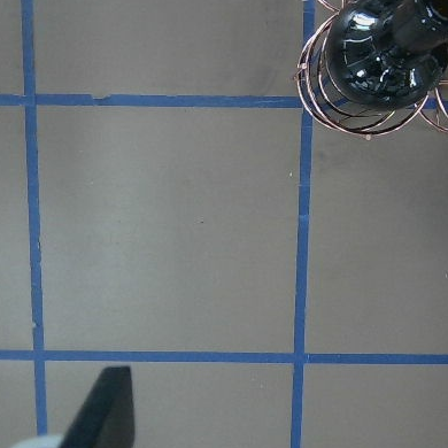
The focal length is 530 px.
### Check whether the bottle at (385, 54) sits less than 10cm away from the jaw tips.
no

